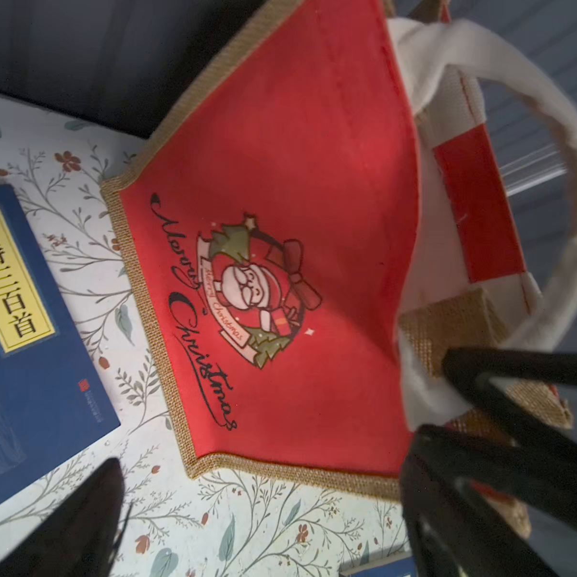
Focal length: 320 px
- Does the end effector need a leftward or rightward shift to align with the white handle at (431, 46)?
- right
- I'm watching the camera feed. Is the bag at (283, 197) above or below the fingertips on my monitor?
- above
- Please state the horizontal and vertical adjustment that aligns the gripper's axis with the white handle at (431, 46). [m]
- 0.066 m to the right and 0.109 m up
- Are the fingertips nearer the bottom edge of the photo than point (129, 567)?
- no
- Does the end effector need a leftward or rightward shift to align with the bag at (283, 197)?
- right
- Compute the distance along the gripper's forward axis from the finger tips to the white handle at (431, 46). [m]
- 0.087 m
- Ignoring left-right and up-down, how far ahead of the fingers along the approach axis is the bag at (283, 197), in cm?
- 10.8 cm
